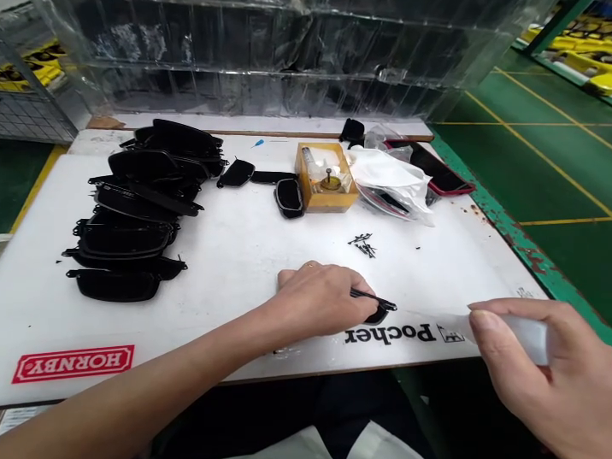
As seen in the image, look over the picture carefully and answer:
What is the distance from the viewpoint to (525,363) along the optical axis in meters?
0.16

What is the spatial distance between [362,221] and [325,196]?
7.6 cm

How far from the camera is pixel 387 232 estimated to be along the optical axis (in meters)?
0.36

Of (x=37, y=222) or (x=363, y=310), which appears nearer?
(x=363, y=310)

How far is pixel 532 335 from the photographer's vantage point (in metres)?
0.17

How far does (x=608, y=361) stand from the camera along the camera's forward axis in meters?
0.15

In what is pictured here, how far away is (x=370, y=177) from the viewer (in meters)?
0.36

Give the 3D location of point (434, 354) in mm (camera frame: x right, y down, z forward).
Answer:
(125, 163, 263)

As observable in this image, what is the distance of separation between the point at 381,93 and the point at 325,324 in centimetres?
52.4

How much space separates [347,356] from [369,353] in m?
0.02

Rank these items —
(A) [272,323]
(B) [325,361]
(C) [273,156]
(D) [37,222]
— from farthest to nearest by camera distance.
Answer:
(C) [273,156]
(D) [37,222]
(B) [325,361]
(A) [272,323]

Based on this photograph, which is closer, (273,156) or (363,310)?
(363,310)

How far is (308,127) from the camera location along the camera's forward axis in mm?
500

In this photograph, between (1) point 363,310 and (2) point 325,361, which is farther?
(2) point 325,361

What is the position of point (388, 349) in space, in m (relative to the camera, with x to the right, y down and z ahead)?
(0.080, 0.155, 0.256)

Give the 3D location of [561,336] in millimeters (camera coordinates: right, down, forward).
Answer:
(143, 80, 158)

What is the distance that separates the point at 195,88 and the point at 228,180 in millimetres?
230

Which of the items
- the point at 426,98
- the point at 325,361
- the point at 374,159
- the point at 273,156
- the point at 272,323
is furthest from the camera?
the point at 426,98

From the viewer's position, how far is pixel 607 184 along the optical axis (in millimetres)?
567

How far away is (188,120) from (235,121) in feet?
0.26

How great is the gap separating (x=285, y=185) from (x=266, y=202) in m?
0.04

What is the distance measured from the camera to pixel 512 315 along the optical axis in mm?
175

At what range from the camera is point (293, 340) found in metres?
0.17
